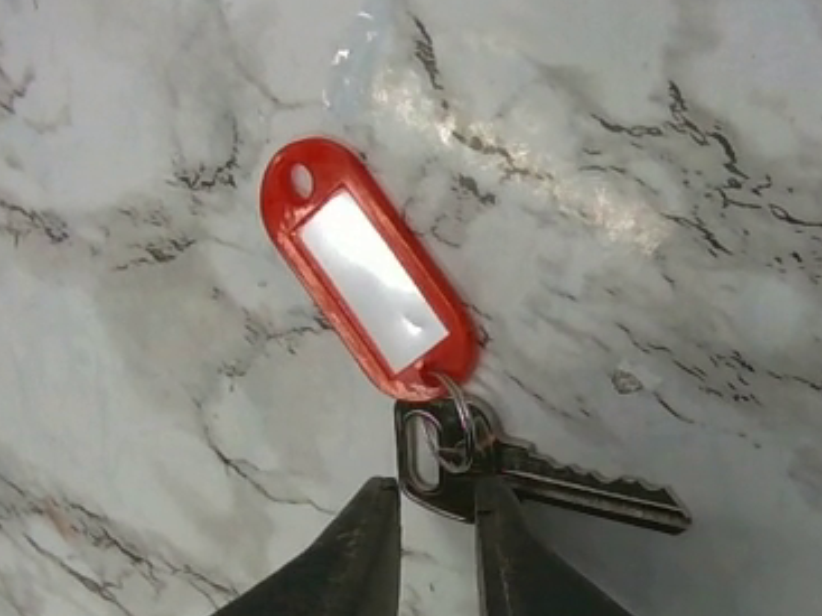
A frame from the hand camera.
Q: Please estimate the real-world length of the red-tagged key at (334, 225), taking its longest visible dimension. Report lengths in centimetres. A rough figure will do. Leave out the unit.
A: 5
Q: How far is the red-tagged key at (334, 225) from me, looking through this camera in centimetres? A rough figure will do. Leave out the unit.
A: 15
